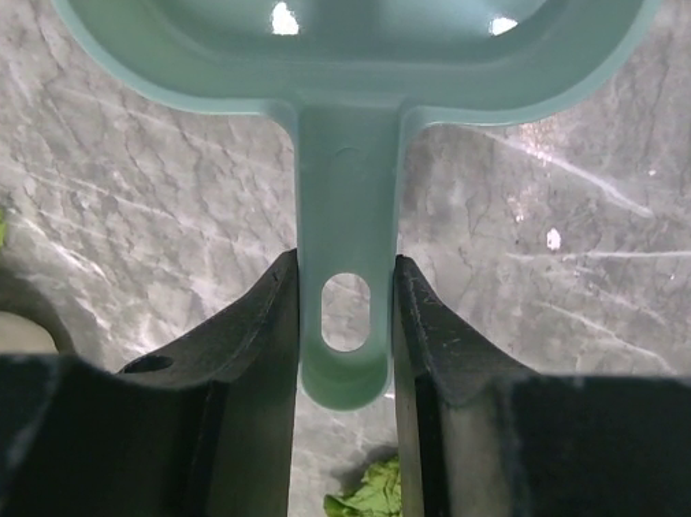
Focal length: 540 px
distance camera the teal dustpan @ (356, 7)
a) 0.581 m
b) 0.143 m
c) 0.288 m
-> b)
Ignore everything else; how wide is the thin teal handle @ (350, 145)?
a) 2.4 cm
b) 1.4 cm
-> a)
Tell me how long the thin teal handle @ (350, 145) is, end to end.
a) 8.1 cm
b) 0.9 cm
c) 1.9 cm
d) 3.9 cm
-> a)
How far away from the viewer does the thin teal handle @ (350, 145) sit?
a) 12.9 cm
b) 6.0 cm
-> a)
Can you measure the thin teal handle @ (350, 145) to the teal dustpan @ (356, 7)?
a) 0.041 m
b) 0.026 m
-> a)
